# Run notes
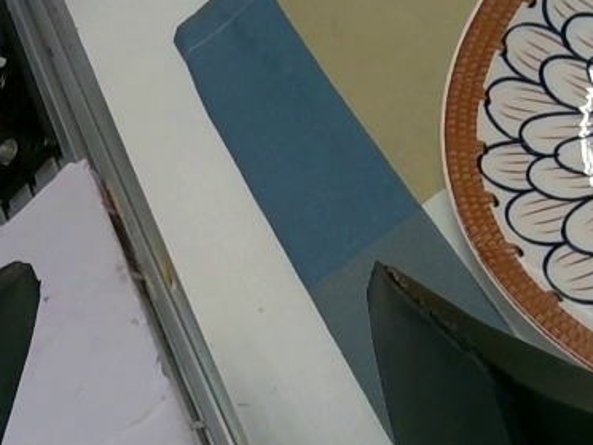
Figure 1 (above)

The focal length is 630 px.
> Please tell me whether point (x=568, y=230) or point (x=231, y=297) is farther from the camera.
point (x=231, y=297)
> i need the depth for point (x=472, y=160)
24.8 centimetres
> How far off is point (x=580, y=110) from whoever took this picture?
25.2 centimetres
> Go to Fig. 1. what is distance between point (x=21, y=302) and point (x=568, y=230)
19.4 centimetres
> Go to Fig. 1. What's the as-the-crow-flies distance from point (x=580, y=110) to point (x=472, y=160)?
4.7 centimetres
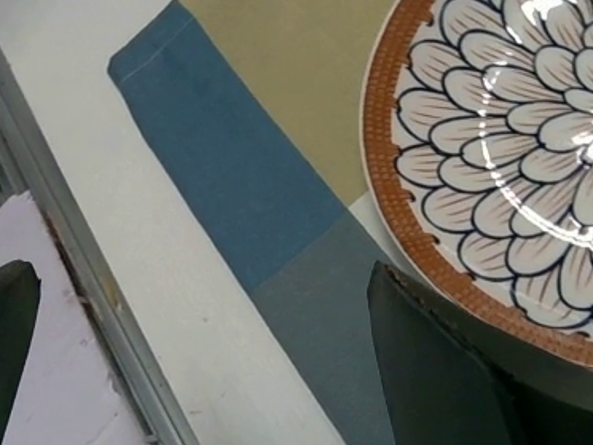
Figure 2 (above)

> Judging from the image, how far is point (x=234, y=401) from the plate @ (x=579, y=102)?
20.3 centimetres
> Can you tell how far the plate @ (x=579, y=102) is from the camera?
26.6 centimetres
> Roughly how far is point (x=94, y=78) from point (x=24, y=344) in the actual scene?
29.9 centimetres
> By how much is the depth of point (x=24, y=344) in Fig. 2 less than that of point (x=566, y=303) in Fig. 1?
8.7 centimetres
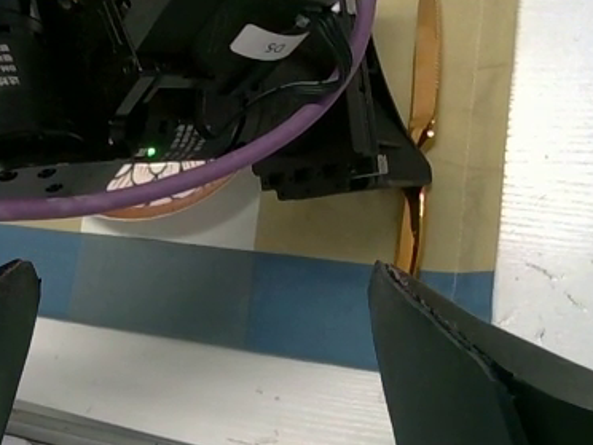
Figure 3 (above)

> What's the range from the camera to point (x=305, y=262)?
40.6 centimetres
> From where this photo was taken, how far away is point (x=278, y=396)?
40.3 centimetres
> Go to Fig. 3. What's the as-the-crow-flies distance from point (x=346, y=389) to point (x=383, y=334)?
26.3 centimetres
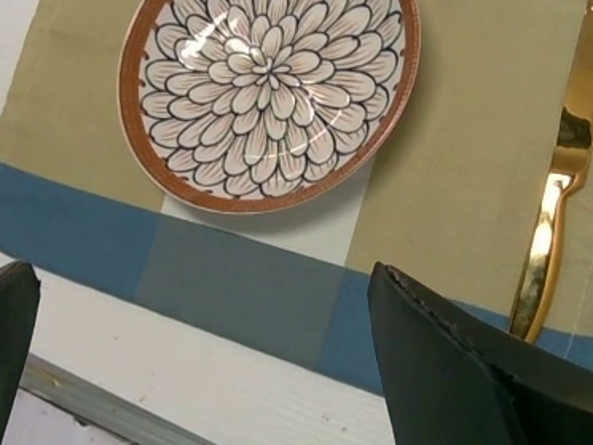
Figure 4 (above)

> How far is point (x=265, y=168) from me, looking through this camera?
40.6 centimetres
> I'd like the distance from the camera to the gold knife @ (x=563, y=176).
35.6 centimetres
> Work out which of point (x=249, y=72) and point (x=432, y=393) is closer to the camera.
point (x=432, y=393)
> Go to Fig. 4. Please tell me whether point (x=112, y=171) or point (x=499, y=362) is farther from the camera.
point (x=112, y=171)
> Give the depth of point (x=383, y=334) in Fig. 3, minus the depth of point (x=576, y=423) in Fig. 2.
7.4 centimetres
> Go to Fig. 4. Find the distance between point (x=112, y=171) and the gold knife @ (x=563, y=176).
29.8 centimetres
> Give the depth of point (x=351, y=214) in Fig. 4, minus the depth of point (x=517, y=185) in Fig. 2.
12.2 centimetres
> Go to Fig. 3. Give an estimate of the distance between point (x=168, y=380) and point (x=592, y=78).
32.6 centimetres
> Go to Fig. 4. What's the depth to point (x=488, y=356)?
9.4 centimetres
